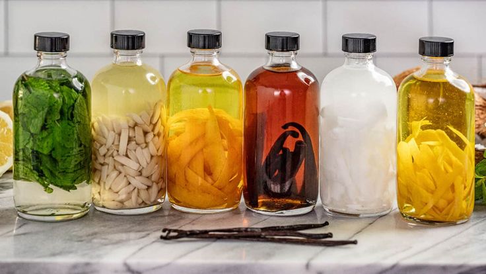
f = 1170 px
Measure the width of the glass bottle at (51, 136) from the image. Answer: 5.7cm
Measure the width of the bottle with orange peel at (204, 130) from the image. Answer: 5.8cm
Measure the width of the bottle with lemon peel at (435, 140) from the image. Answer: 5.7cm
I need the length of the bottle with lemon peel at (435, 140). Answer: 14.2cm
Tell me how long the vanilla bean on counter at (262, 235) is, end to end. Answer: 14.5cm
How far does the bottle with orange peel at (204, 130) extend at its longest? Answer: 14.2cm
